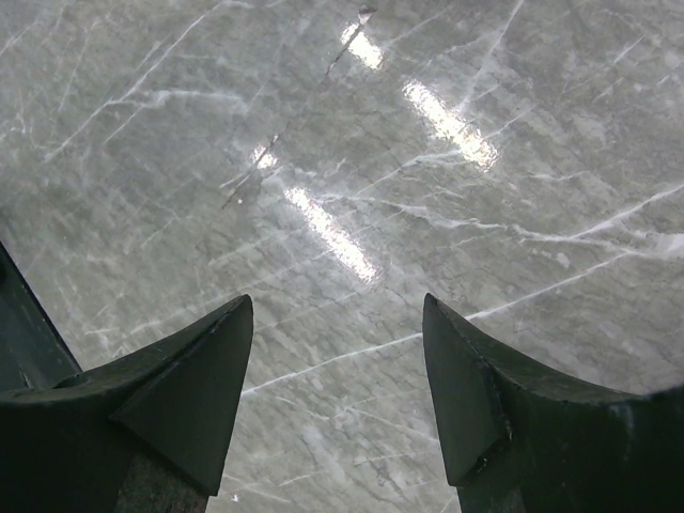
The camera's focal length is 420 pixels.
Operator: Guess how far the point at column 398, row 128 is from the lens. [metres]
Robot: approx. 0.276 m
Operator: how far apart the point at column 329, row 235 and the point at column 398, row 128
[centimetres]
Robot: approx. 8.7 cm
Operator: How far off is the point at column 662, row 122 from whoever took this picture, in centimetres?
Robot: approx. 22.0 cm
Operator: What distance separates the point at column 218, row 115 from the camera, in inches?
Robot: approx. 13.1 in
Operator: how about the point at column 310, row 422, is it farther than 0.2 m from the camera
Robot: yes
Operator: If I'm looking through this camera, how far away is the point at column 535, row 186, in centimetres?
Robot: approx. 24.6 cm
